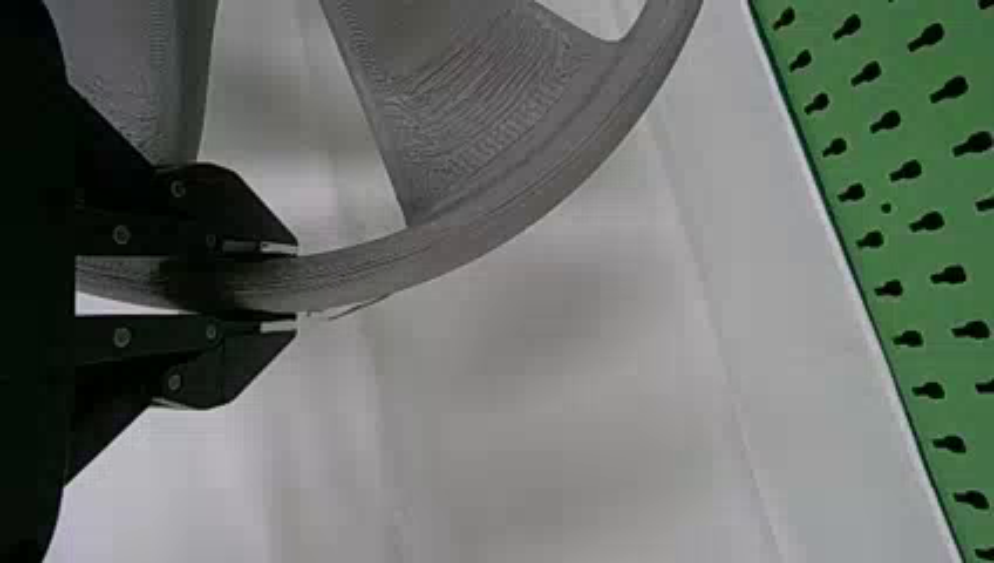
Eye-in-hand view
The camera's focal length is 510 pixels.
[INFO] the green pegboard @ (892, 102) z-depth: 0.456 m.
